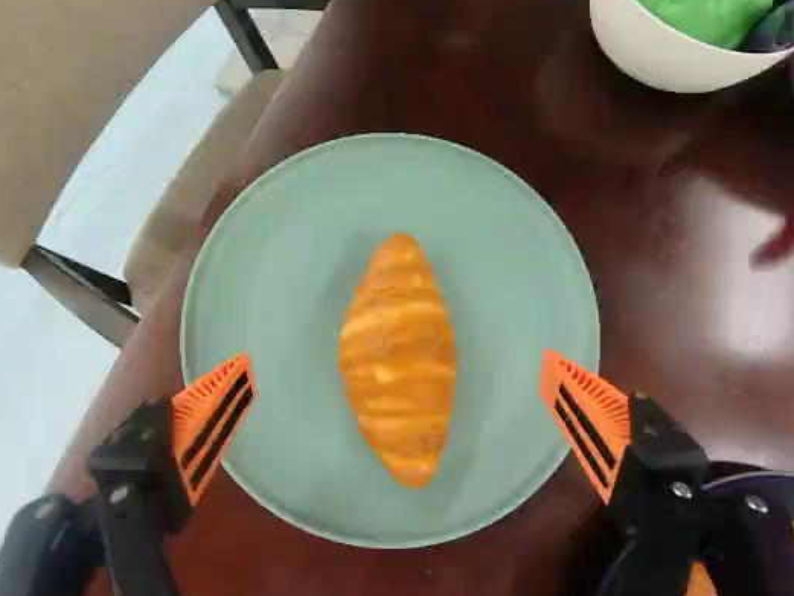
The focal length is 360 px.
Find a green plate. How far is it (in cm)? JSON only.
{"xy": [512, 244], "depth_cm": 25.1}
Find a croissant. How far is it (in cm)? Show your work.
Position in the image: (398, 358)
Edge pixels: (397, 233), (397, 480)
Apparent size = 480 - 233 = 247 px
True size ≈ 14.2 cm
Distance = focal length · true size / apparent size = 360 · 14.2 / 247 = 20.7 cm
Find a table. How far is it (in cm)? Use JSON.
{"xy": [482, 16], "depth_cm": 32.3}
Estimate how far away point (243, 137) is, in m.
0.624
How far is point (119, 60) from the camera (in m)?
0.461
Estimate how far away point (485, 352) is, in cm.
23.3
